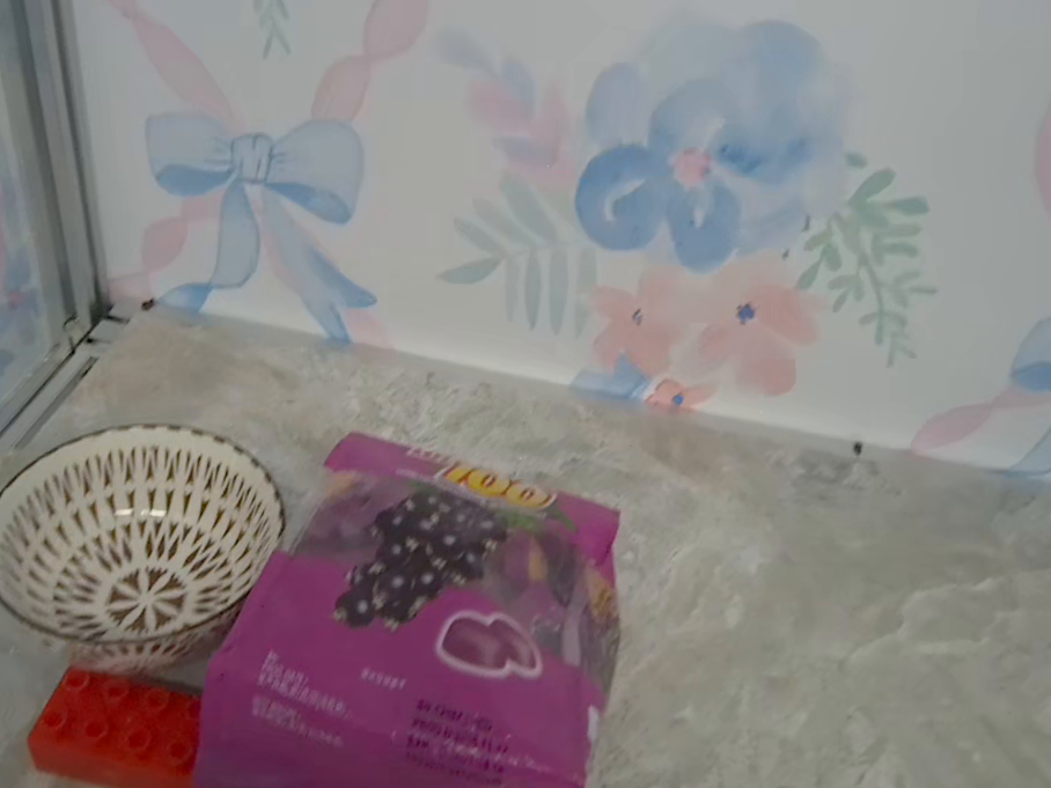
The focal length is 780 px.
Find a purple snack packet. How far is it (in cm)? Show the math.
Location: (410, 680)
Edge pixels: (246, 604), (607, 698)
Span in the image = √((607 - 246)² + (698 - 604)²) = 373 px
True span ≈ 13.3 cm
Depth = focal length · true span / span in the image = 780 · 13.3 / 373 = 27.8 cm
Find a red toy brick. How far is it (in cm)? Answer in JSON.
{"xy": [112, 736], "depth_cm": 28.5}
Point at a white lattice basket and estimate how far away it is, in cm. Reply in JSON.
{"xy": [131, 557], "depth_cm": 34.6}
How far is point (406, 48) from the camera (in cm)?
45.1
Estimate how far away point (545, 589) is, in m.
0.294
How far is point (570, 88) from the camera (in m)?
0.449
